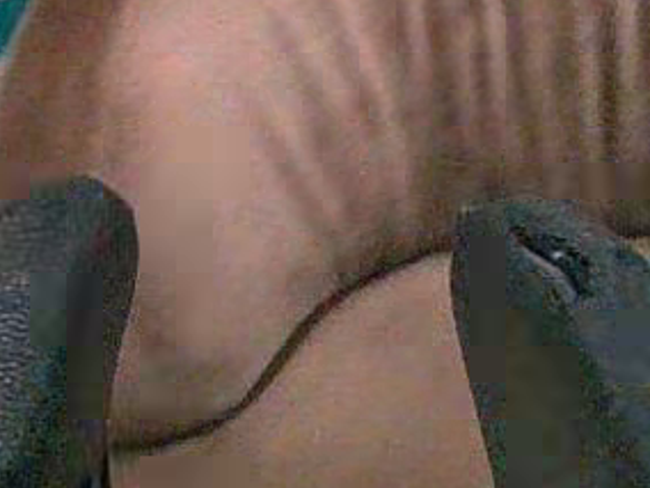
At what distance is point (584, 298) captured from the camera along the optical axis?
79mm

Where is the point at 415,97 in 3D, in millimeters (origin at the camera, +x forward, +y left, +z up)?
(671, -64, 105)

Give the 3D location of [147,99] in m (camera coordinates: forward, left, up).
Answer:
(0.538, 0.104, 0.084)

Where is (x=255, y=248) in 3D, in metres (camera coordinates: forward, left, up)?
(0.604, 0.045, -0.002)

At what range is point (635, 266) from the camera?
8.9 cm

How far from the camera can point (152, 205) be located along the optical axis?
535 millimetres

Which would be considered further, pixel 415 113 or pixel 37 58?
pixel 415 113

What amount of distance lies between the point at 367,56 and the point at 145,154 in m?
0.19

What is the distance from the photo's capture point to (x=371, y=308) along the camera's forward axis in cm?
68.9

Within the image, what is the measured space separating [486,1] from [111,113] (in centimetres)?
29.0

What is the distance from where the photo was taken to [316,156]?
0.64 meters

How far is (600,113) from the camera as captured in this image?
688 millimetres

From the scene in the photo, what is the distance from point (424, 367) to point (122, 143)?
9.92 inches

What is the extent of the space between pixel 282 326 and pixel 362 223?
3.92 inches

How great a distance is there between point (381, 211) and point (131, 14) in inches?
9.43

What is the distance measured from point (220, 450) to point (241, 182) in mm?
169

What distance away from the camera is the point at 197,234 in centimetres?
56.2

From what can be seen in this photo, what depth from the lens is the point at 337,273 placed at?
2.248ft

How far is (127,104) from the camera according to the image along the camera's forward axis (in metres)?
0.53
